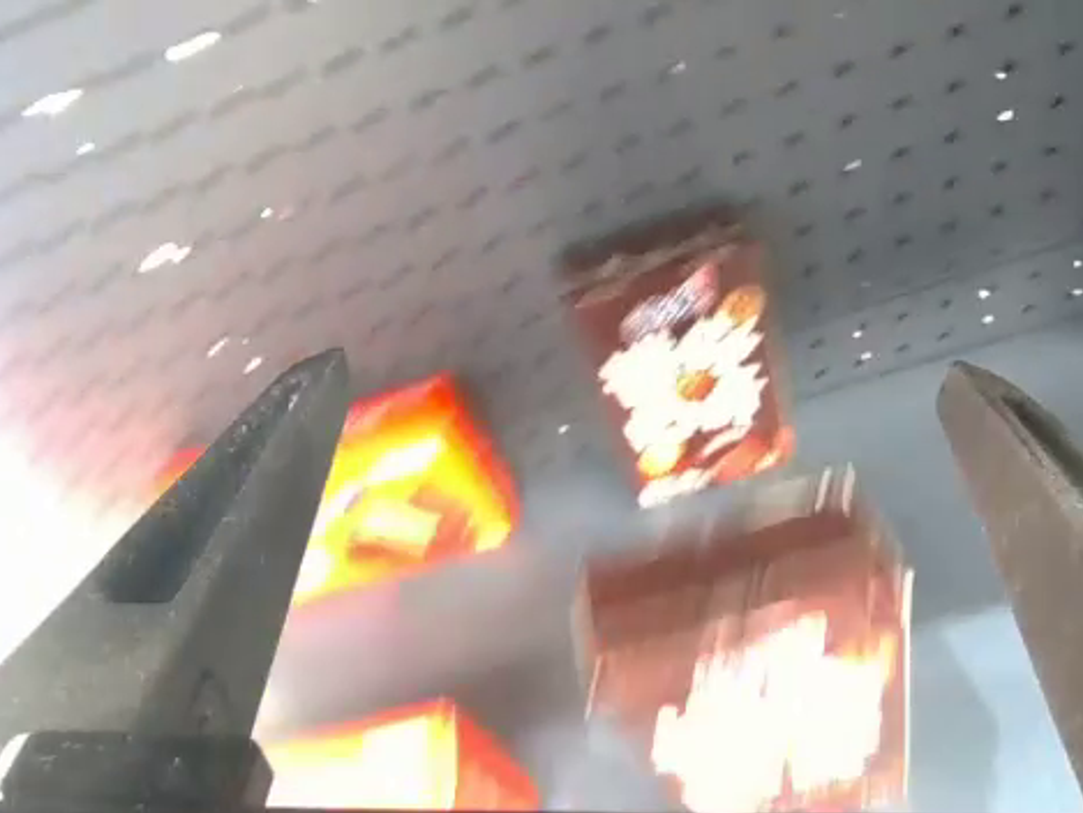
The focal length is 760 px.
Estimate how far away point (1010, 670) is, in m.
0.321
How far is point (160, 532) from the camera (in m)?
0.081
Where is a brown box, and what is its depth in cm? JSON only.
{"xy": [668, 299], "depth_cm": 35.3}
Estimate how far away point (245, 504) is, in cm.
8.6
